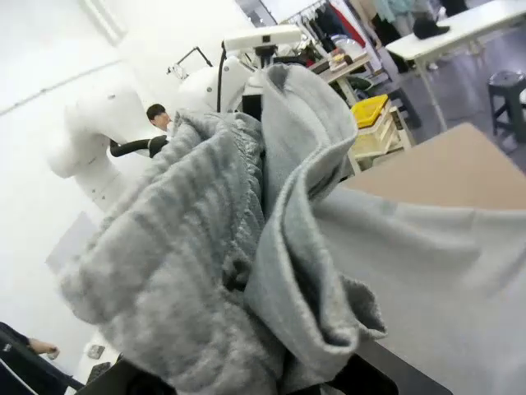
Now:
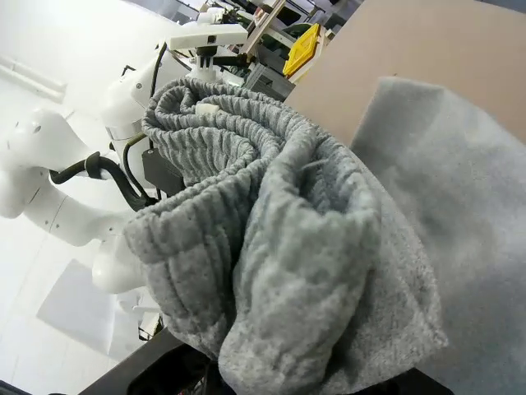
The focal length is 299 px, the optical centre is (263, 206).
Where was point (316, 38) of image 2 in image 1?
[381, 109]
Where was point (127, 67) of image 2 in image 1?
[197, 49]
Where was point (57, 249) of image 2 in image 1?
[55, 184]
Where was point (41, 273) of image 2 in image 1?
[31, 199]
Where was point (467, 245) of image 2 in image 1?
[466, 363]
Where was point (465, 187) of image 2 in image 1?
[478, 328]
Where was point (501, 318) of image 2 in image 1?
out of view
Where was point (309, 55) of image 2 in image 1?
[369, 123]
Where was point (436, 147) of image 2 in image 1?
[470, 294]
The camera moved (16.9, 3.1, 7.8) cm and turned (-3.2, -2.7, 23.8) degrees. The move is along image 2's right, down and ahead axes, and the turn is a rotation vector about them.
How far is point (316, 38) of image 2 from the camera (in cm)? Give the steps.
Same point in image 1: (381, 109)
Lens distortion: too large to triangulate
Depth ≈ 149.4 cm
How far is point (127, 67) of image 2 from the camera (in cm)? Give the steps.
Same point in image 1: (197, 49)
Lens distortion: too large to triangulate
Depth ≈ 215.7 cm
